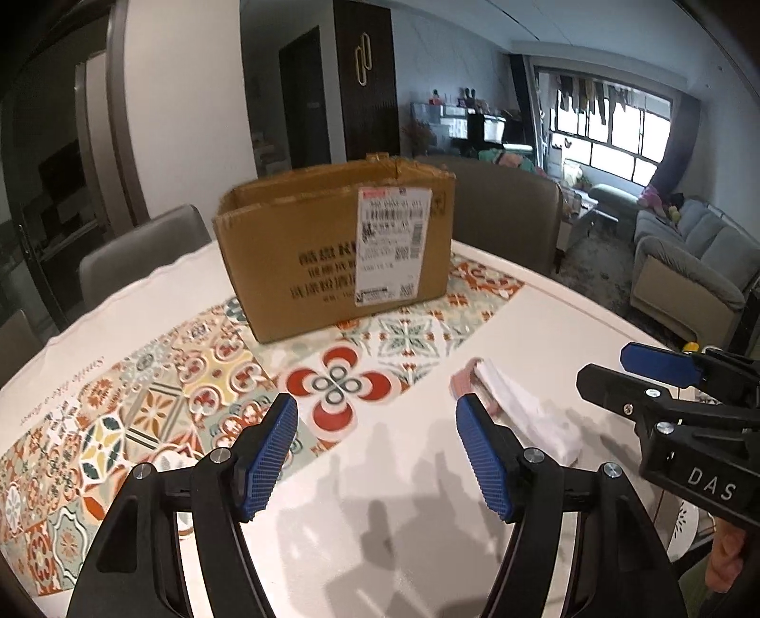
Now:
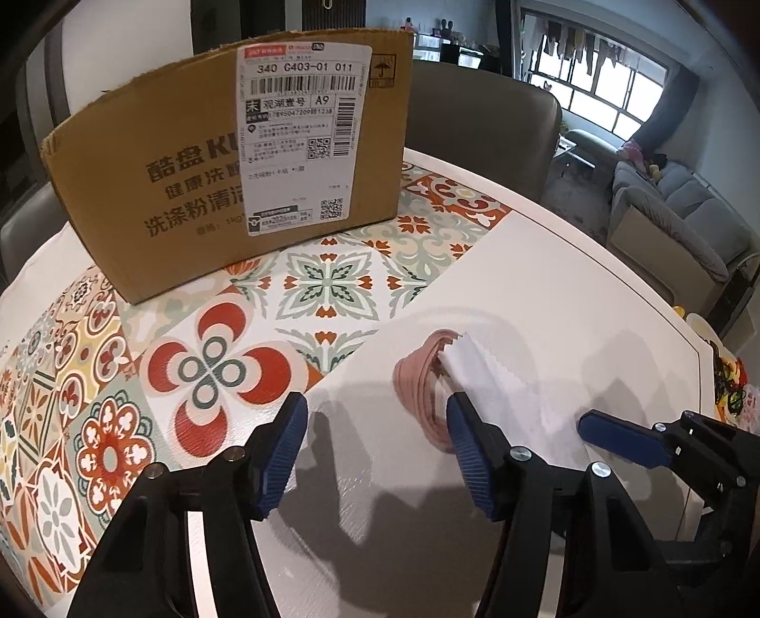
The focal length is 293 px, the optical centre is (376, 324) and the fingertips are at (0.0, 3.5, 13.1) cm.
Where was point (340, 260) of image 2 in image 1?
[413, 323]
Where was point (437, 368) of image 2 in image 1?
[474, 380]
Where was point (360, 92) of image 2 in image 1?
[425, 219]
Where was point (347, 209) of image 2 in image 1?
[416, 291]
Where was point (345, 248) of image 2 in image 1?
[415, 316]
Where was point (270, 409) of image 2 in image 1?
[379, 404]
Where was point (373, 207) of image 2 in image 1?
[431, 289]
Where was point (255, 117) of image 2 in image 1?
[367, 233]
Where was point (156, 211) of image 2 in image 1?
[299, 283]
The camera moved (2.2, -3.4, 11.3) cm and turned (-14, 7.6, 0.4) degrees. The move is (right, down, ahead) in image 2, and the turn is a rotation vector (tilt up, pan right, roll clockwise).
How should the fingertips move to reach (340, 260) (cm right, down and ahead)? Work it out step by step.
Match in image 1: (413, 323)
Lens distortion: small
With the camera's turn undone = (413, 323) rotated by (14, -7.6, -0.4) degrees = (374, 250)
Parallax in x = 374 - 340 = 34 px
Pixels from centre = 374 - 376 = -2 px
Depth = (focal length · move right - pixels from centre · move ahead) / parallax = (293 · 2.2 - (-2) · 11.3) / 34 = (644.6 - (-22.6)) / 34 = 667.2 / 34 = 19.6 cm
Right of the camera = (x - centre x) · depth / focal length = (340 - 376) · 19.6 / 293 = -2.4 cm
Down from the camera = (y - centre y) · depth / focal length = (260 - 324) · 19.6 / 293 = -4.3 cm
From the fingertips = (right, down, depth) - fingertips = (-2.4, -4.3, 19.6) - (0.0, 3.5, 13.1) = (-2.4, -7.8, 6.5) cm
Between the fingers? no
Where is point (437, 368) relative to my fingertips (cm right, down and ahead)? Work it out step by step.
Match in image 1: (474, 380)
Lens distortion: small
With the camera's turn undone = (474, 380) rotated by (14, -7.6, -0.4) degrees = (431, 306)
Parallax in y = 306 - 368 = -62 px
Pixels from centre = 306 - 324 = -18 px
Depth = (focal length · move down - pixels from centre · move ahead) / parallax = (293 · (-3.4) - (-18) · 11.3) / (-62) = (-996.2 - (-203.4)) / (-62) = -792.8 / (-62) = 12.8 cm
Right of the camera = (x - centre x) · depth / focal length = (437 - 376) · 12.8 / 293 = 2.7 cm
Down from the camera = (y - centre y) · depth / focal length = (368 - 324) · 12.8 / 293 = 1.9 cm
From the fingertips = (right, down, depth) - fingertips = (2.7, 1.9, 12.8) - (0.0, 3.5, 13.1) = (2.7, -1.6, -0.3) cm
Between the fingers? maybe
